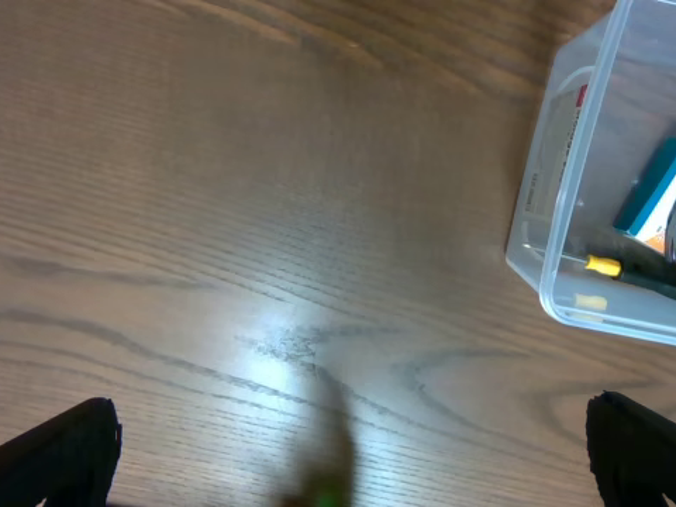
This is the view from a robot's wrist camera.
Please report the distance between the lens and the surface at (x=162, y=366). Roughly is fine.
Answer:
Maybe 36 centimetres.
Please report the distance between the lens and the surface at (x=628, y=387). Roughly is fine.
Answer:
Maybe 36 centimetres.
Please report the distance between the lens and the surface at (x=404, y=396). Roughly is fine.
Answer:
Maybe 36 centimetres.
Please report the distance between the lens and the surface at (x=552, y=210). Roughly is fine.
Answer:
Maybe 25 centimetres.
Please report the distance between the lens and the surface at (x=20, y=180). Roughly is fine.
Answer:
Maybe 33 centimetres.
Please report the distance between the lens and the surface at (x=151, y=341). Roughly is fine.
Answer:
Maybe 36 centimetres.
